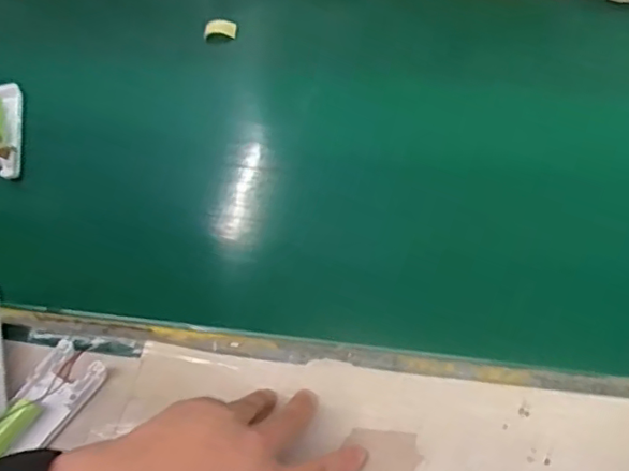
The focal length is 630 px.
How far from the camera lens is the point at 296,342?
1.465 feet

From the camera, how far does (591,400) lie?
0.366 m

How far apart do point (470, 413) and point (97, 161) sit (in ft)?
1.587

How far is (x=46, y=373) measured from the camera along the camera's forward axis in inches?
17.48

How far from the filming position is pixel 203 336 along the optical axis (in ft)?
1.491

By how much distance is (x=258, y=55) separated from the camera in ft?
2.825

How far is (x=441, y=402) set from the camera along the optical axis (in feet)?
1.266

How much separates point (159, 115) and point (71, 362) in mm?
440

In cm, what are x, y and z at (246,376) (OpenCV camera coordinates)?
(-4.1, 9.4, 42.1)

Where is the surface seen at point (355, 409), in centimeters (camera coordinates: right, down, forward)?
(2.8, 11.2, 39.4)

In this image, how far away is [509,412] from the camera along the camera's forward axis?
0.372m

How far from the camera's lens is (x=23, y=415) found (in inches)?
16.53

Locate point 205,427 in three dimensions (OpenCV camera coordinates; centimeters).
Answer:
(-5.1, 9.6, 31.9)

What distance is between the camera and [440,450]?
37.0 centimetres

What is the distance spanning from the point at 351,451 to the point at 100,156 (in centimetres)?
45.7
